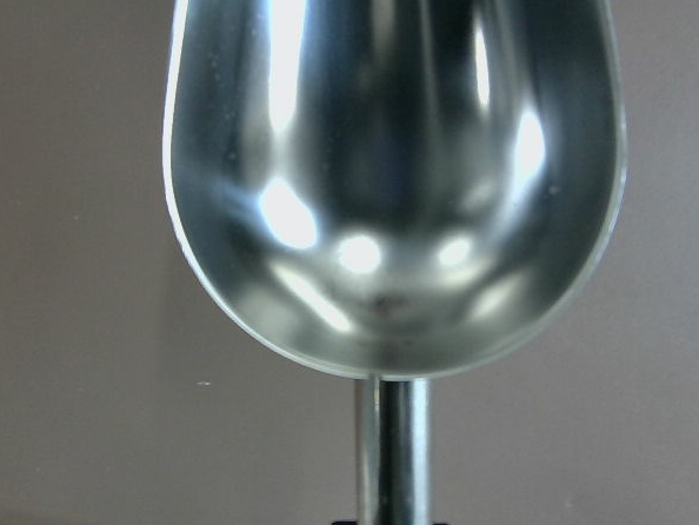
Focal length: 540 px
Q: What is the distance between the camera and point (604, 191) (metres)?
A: Somewhere near 0.155 meters.
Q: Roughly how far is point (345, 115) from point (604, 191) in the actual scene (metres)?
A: approx 0.077 meters
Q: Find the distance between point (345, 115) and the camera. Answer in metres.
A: The camera is 0.153 meters from point (345, 115).
